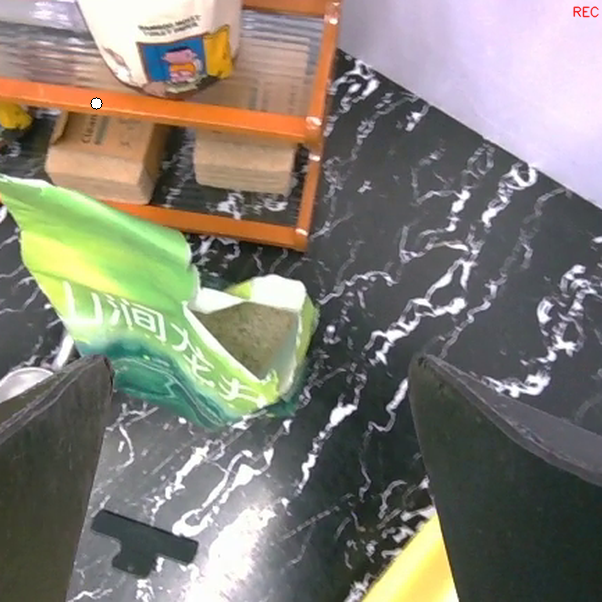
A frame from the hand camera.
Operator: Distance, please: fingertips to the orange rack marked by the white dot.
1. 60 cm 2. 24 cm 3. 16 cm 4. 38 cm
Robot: 4
